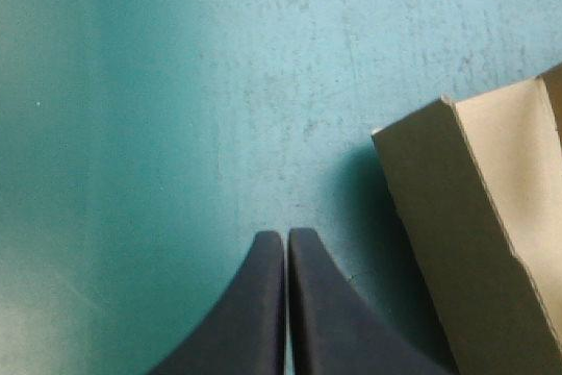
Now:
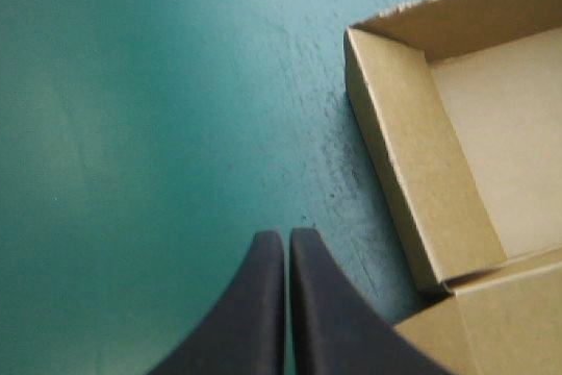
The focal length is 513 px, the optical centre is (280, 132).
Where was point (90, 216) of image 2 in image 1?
[88, 143]
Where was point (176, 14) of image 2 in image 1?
out of view
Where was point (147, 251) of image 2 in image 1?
[170, 218]
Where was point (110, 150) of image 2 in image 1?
[138, 52]
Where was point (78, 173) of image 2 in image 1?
[81, 73]
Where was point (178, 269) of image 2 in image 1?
[213, 255]
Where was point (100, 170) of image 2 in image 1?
[117, 78]
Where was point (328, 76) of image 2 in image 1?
[466, 37]
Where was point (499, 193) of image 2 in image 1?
out of view
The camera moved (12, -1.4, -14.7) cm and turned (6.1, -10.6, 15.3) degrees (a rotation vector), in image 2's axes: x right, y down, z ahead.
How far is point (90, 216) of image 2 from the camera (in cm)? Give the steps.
Match in image 1: (88, 143)
Lens distortion: small
Without the rotation = (88, 143) rotated by (-6.1, 10.6, -15.3) degrees = (204, 232)
Parallax in x = 204 - 90 = 114 px
Pixels from centre = 204 - 280 = -76 px
Depth = (focal length * move right - pixels from centre * move ahead) / parallax = (513 * 12 - (-76) * (-14.7)) / 114 = (6156 - 1117.2) / 114 = 5038.8 / 114 = 44.2 cm
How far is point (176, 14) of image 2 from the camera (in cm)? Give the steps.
Match in image 1: out of view, so can't triangulate
Depth by eye ≈ 50.0 cm
